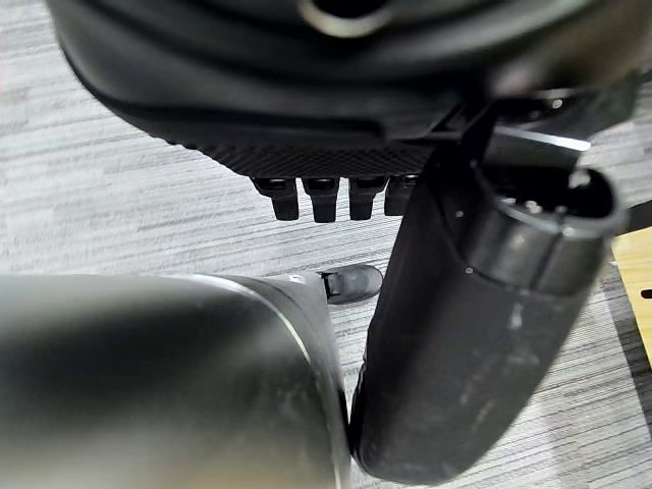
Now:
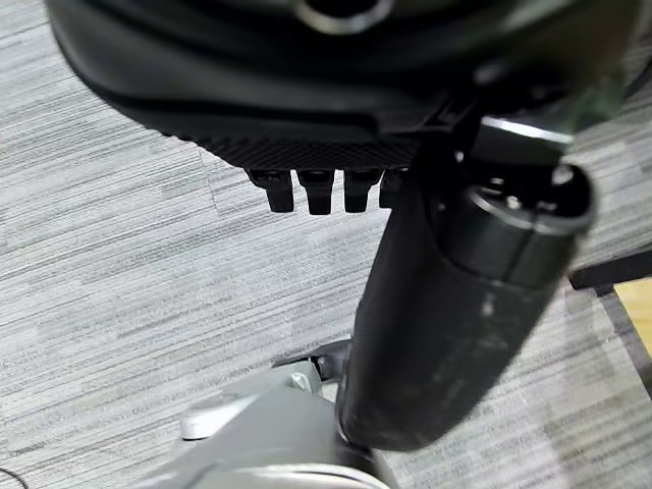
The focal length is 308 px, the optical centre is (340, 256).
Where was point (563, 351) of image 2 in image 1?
hidden
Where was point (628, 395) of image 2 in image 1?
[605, 342]
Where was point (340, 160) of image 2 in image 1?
on the gripper
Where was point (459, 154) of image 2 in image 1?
on the gripper
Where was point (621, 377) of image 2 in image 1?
[602, 326]
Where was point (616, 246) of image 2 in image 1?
hidden
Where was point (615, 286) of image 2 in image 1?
[611, 239]
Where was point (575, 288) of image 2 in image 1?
hidden
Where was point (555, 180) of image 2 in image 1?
on the gripper
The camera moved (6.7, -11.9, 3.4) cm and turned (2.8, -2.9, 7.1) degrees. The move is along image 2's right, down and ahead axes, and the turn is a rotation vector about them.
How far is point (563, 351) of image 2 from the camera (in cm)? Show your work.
Match in image 1: hidden, so can't triangulate
Depth ≈ 58.2 cm
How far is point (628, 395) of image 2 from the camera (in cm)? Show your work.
Match in image 1: (605, 342)
Lens distortion: small
With the camera's turn undone = (605, 342) rotated by (-2.8, 2.9, -7.1) degrees = (647, 326)
Disparity in y = 326 - 395 = -69 px
Pixels from centre = 326 - 256 = 70 px
Depth = (focal length · move down - pixels from centre · move ahead) / disparity = (308 · (-11.9) - 70 · 3.4) / (-69) = (-3665.2 - 238) / (-69) = -3903.2 / (-69) = 56.6 cm
